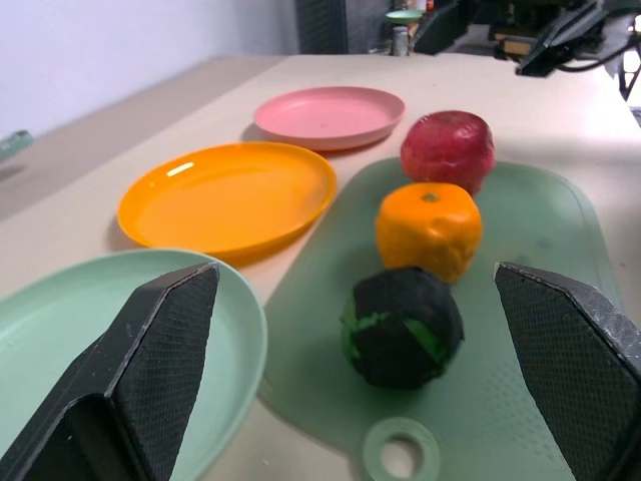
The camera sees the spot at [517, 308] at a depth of 0.090 metres.
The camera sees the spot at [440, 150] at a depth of 0.302 metres.
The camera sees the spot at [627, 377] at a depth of 0.059 metres.
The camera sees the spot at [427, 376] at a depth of 0.181 metres.
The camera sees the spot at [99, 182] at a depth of 0.422 metres.
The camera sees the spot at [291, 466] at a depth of 0.175 metres.
